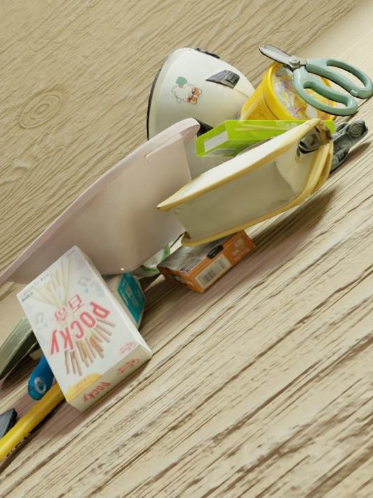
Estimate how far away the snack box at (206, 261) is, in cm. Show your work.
Edge pixels: (176, 284), (242, 230)
True size ≈ 9.5 cm
Apparent size = √((242 - 176)² + (284 - 230)²) = 85 px
Focal length ≈ 630 px
Distance from the camera = focal length · true size / apparent size = 630 · 9.5 / 85 = 70.4 cm
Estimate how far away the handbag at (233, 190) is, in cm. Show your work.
Edge pixels: (159, 210), (328, 128)
True size ≈ 19.5 cm
Apparent size = √((328 - 159)² + (210 - 128)²) = 188 px
Distance from the camera = focal length · true size / apparent size = 630 · 19.5 / 188 = 65.3 cm
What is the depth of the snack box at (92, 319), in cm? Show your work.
Edge pixels: (37, 275), (116, 385)
True size ≈ 13.1 cm
Apparent size = √((116 - 37)² + (385 - 275)²) = 135 px
Distance from the camera = focal length · true size / apparent size = 630 · 13.1 / 135 = 61.1 cm
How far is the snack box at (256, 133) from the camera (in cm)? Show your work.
Edge pixels: (197, 155), (305, 123)
True size ≈ 14.5 cm
Apparent size = √((305 - 197)² + (155 - 123)²) = 113 px
Distance from the camera = focal length · true size / apparent size = 630 · 14.5 / 113 = 80.8 cm
